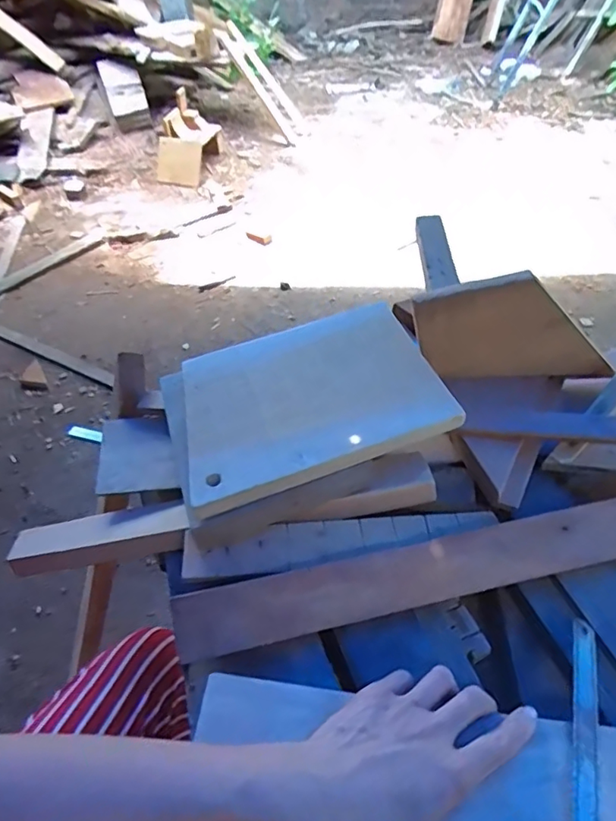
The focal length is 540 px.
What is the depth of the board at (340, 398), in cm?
51.1
